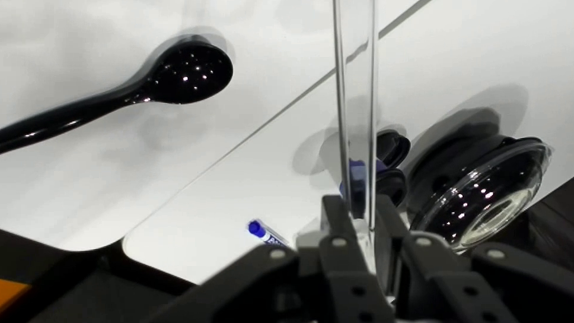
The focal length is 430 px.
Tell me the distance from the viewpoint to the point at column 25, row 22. 30.3 cm
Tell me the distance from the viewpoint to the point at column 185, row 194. 50.8 cm
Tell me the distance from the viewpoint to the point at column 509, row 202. 73.2 cm
